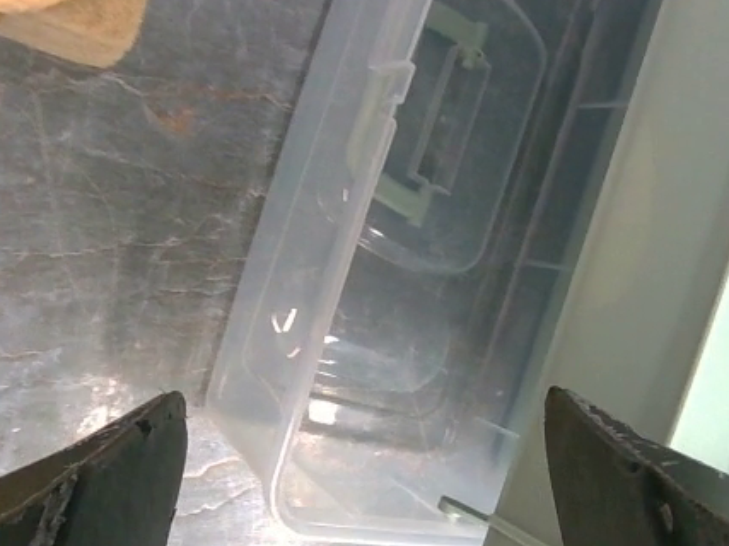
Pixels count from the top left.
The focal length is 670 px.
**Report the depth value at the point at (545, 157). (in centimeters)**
45.4

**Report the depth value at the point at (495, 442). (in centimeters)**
46.8

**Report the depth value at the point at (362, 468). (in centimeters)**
40.1

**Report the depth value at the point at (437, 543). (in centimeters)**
29.5

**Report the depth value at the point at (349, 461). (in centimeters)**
39.4

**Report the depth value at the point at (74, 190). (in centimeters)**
28.8

